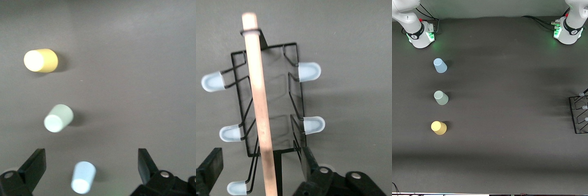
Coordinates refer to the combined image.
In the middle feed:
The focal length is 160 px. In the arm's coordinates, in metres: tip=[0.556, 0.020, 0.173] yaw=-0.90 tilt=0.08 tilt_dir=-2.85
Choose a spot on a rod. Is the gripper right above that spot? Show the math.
Rod: pixel (257, 81)
Where the gripper would land: (262, 158)
Gap right in the image ≈ -0.003 m
Gap up in the image ≈ 0.080 m
Image right, in the arm's axes = (cos(yaw), sin(yaw)) = (cos(-0.90), sin(-0.90)) = (0.622, -0.783)
Image up, in the arm's axes = (-sin(yaw), cos(yaw)) = (0.783, 0.622)
Move = gap right × image right + gap up × image up = -0.003 × (0.622, -0.783) + 0.080 × (0.783, 0.622) = (0.061, 0.052) m
Goal = tip + move = (0.556, 0.020) + (0.061, 0.052) = (0.617, 0.072) m
Length of the move = √(0.061² + 0.052²) = 0.080 m
Lined up (within 0.02 m)? 0.080 ≥ 0.02, so no
